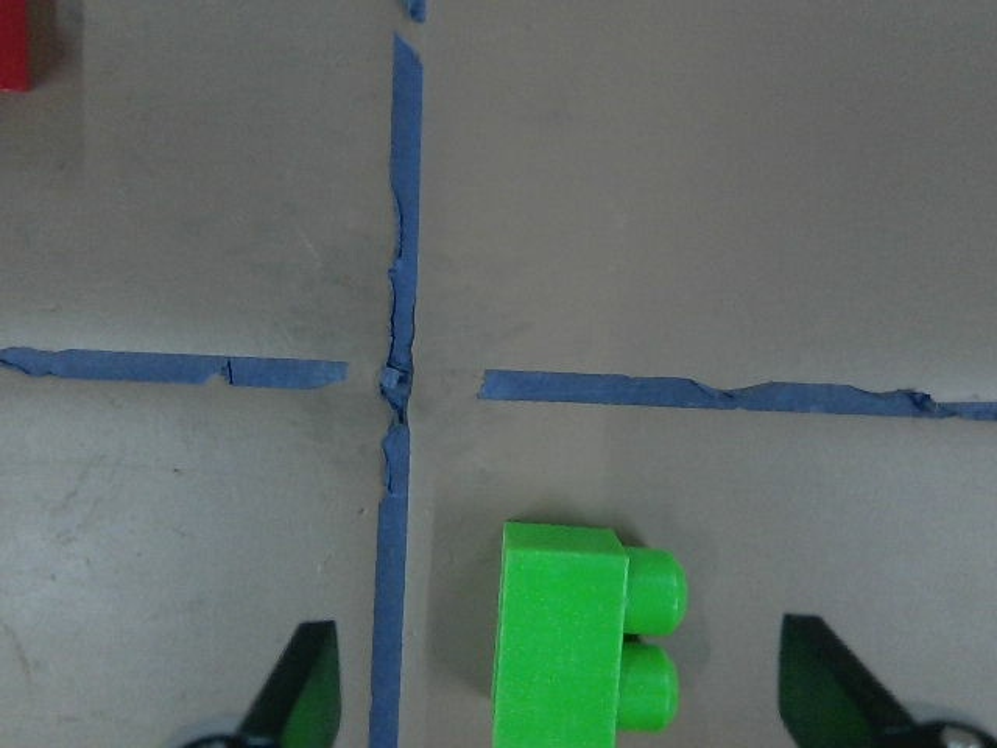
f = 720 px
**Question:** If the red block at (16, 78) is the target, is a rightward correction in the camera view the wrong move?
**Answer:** yes

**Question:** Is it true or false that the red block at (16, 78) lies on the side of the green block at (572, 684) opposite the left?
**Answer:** false

